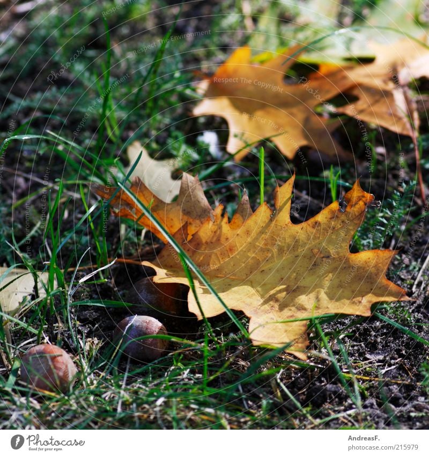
Question: What's the minimum gripper opening that fits around the acorn @ (47, 368)? In m, please.
Answer: about 0.02 m

Question: Compute the depth of the yellow oak leaf @ (282, 267) in camera coordinates. In m, please.
Answer: about 0.30 m

Question: Straight-line distance, the yellow oak leaf @ (282, 267) to the acorn @ (47, 368)? In m, please.
Answer: about 0.10 m

